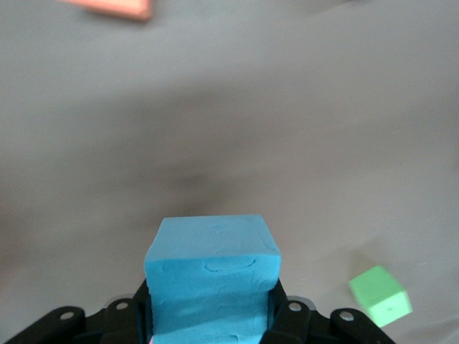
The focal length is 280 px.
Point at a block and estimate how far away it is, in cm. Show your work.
Pixel: (376, 290)
Edges: (362, 306), (400, 284)
Apparent size = sqrt((400 - 362)^2 + (306 - 284)^2) = 44 px
Physical size: about 6.9 cm
Distance from the camera = focal length * physical size / apparent size = 280 * 6.9 / 44 = 43.9 cm
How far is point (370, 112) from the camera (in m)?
0.355
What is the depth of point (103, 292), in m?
0.389
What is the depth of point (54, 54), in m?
0.263
